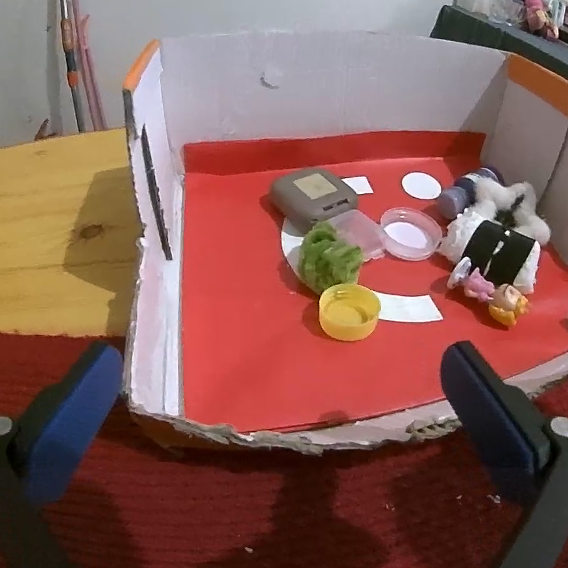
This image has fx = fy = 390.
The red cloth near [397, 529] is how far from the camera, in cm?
12 cm
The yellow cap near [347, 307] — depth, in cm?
19 cm
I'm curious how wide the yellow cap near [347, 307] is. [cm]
3 cm
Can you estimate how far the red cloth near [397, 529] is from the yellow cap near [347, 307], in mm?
109 mm
